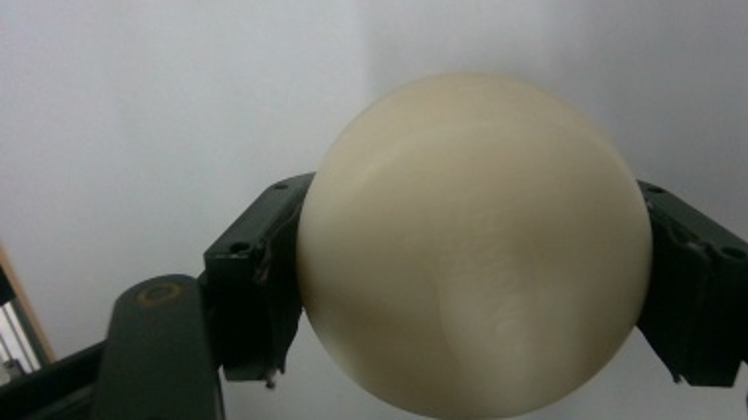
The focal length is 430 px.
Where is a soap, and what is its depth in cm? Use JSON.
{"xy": [474, 241], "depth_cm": 6.7}
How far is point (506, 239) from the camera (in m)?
0.07
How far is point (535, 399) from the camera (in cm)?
7.4
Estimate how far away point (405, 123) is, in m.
0.07
